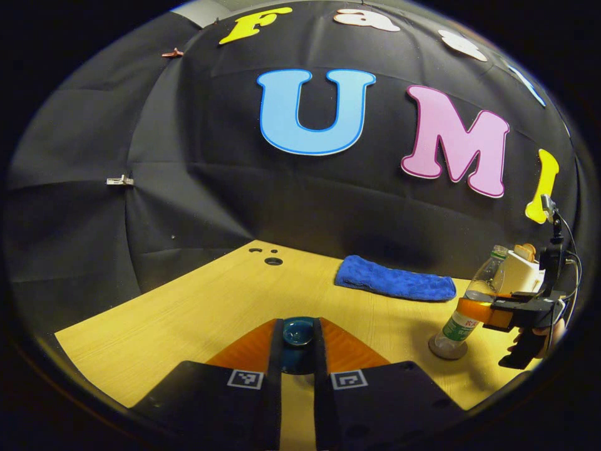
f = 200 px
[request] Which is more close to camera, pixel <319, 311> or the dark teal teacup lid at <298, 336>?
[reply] The dark teal teacup lid at <298, 336>
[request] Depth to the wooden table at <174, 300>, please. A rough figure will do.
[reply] 31 centimeters
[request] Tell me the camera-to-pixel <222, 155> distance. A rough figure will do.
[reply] 57 centimeters
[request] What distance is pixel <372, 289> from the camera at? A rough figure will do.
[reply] 44 centimeters
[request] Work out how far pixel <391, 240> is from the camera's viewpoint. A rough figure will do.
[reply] 54 centimeters
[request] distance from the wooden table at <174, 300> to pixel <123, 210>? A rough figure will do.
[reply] 45 centimeters
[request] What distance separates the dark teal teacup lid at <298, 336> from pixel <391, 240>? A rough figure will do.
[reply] 51 centimeters
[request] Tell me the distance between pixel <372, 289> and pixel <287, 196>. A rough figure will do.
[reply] 38 centimeters
